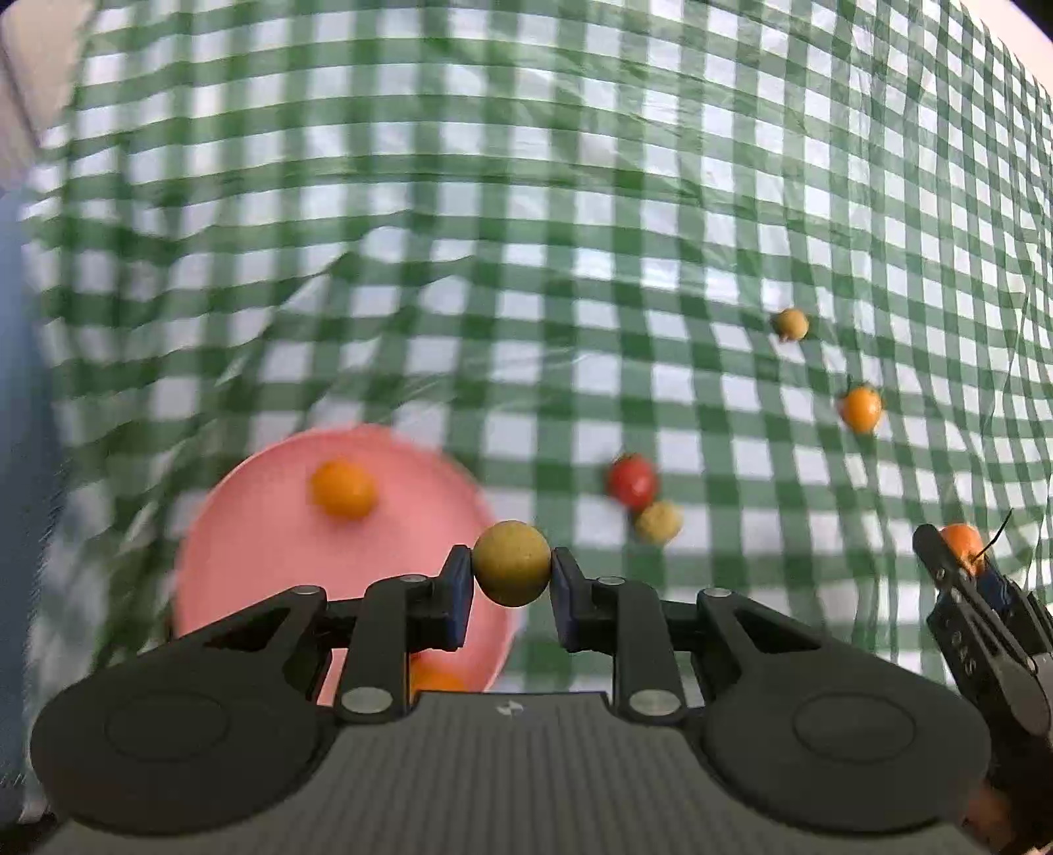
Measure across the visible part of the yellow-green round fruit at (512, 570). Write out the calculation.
Actual size ≈ 2.4 cm
Endpoints: (512, 520), (512, 607)
Apparent size = 607 − 520 = 87 px
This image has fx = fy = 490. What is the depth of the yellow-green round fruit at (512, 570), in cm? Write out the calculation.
Distance = focal length × actual size / apparent size = 490 × 2.4 / 87 = 13.5 cm
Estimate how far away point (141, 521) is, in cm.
24.5
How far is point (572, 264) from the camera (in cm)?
40.4
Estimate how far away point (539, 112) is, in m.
0.37
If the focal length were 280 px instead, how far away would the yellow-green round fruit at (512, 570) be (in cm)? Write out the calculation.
Distance = focal length × actual size / apparent size = 280 × 2.4 / 87 = 7.7 cm
